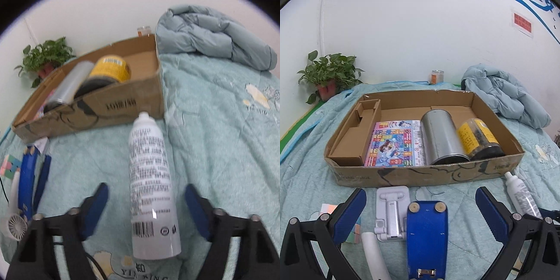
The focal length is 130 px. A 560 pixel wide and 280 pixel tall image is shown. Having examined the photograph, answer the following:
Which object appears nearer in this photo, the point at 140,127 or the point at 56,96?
the point at 140,127

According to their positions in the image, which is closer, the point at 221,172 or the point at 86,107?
the point at 221,172

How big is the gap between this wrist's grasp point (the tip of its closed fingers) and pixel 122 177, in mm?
44

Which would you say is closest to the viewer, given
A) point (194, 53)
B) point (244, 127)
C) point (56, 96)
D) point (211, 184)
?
point (211, 184)

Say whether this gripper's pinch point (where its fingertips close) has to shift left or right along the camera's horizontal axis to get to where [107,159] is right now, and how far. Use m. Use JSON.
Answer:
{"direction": "left", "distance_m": 0.054}

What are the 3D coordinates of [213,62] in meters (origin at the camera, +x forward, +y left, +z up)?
(0.293, -0.210, 0.234)

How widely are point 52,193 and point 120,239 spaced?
138mm

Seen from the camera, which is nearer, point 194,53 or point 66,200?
point 66,200

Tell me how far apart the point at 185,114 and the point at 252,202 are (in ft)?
0.473

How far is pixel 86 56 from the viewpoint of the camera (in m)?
0.408

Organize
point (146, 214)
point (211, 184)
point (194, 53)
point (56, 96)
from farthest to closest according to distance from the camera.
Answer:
1. point (194, 53)
2. point (56, 96)
3. point (211, 184)
4. point (146, 214)

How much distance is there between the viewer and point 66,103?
0.181m

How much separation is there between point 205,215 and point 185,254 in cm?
6.6

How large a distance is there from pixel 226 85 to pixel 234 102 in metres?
0.057

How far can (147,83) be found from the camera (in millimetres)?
151

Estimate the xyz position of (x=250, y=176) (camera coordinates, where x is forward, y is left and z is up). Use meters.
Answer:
(0.111, -0.130, -0.041)

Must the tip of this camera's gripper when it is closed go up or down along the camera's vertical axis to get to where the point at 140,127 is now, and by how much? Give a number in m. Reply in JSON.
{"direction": "up", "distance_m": 0.059}

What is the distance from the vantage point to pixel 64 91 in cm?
19.6

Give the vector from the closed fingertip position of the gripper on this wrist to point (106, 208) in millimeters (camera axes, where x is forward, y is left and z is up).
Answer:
(13, 49, -36)

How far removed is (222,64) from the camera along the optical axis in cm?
28.0

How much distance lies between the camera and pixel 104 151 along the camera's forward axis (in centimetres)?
19.2

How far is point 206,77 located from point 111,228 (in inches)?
12.70

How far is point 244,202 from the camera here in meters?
0.097

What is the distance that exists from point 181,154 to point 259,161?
11.0 centimetres

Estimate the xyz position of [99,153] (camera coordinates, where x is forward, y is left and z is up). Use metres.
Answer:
(0.192, 0.061, -0.020)

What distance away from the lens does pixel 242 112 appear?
165 mm

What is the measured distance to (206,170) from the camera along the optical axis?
127mm
